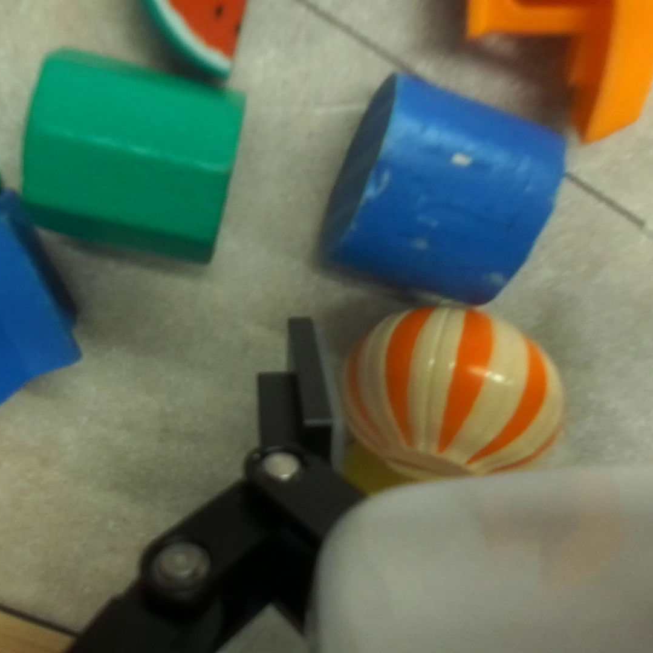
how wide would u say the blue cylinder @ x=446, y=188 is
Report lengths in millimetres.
46
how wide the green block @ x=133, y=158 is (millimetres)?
40
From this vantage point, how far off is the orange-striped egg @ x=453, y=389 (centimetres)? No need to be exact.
14
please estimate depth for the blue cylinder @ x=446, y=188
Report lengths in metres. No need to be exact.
0.13
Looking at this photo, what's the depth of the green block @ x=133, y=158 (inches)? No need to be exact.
5
